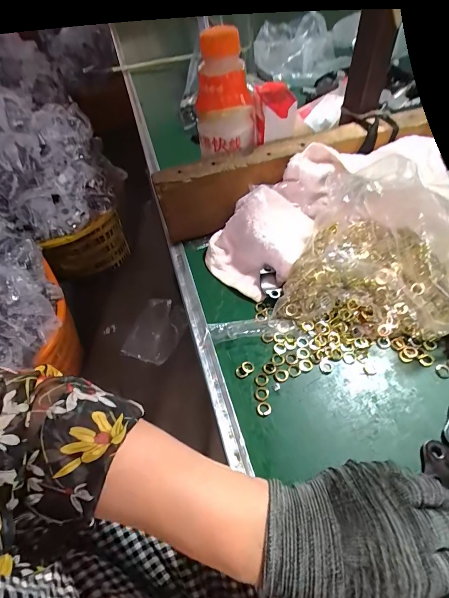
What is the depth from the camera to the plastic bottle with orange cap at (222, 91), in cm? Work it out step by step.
Edge pixels: (215, 25), (229, 154)
Actual size parallel to the image plane ≈ 14.1 cm
Size in the image = √((229 - 215)² + (154 - 25)²) = 130 px
Focal length ≈ 330 px
Depth = focal length × actual size / size in the image = 330 × 14.1 / 130 = 35.8 cm
